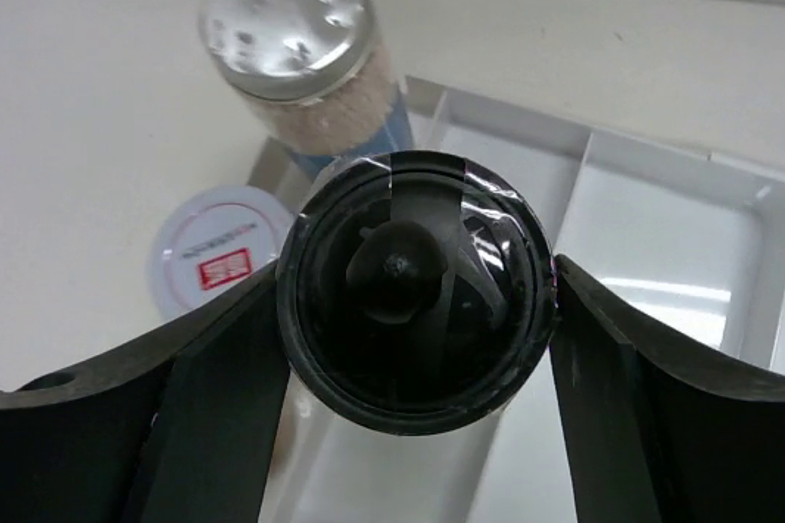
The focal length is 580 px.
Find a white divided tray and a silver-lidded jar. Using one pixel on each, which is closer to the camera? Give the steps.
White divided tray: pixel (779, 270), depth ≈ 28.0 cm
Silver-lidded jar: pixel (287, 27), depth ≈ 19.1 cm
Compare the depths: 19.1 < 28.0
Closer to the camera: silver-lidded jar
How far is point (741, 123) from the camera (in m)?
0.328
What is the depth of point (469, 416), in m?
0.124
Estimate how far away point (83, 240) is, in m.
0.337
